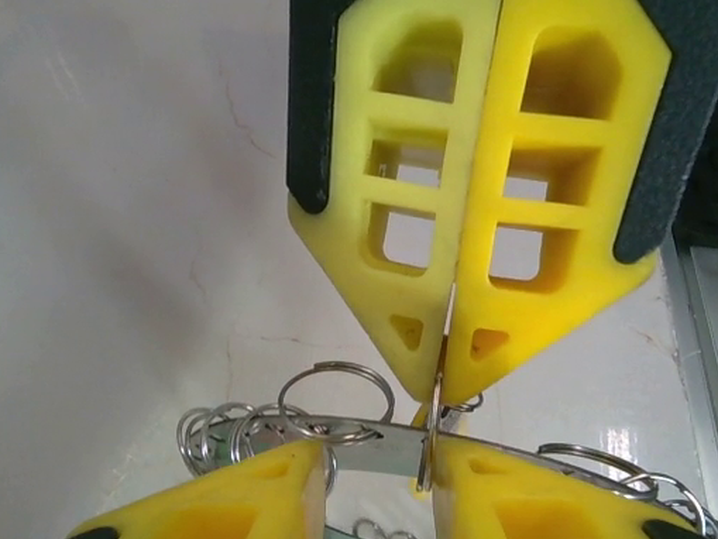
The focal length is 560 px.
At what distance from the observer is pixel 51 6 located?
0.536 m

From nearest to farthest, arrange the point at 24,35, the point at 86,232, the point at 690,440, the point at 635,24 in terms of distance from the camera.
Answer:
the point at 635,24 < the point at 690,440 < the point at 86,232 < the point at 24,35

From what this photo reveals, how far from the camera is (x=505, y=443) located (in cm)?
24.9

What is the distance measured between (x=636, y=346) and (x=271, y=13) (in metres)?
0.427

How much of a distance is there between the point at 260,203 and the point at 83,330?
126 mm

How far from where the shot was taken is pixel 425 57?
2.97 inches

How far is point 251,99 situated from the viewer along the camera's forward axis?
42.7cm

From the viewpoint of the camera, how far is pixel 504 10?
0.207 ft

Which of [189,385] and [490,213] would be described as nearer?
[490,213]

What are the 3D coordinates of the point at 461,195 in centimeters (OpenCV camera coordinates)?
(1.4, -1.0, 7.3)

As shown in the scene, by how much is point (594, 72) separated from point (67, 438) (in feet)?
0.891

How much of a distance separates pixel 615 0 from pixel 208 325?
0.266m

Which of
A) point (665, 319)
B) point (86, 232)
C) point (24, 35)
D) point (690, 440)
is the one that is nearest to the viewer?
point (690, 440)

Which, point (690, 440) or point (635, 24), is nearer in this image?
point (635, 24)

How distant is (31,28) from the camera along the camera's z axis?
50.8 centimetres

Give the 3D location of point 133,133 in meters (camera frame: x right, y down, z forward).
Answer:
(-0.165, -0.099, 0.404)

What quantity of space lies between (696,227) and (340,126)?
31.7 cm

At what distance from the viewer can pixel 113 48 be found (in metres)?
0.481

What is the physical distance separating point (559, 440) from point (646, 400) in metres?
0.050

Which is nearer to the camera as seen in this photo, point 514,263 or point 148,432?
point 148,432

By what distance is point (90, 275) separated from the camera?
0.320 m

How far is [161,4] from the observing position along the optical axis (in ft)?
1.743

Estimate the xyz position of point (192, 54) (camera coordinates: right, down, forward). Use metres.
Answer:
(-0.142, -0.184, 0.472)
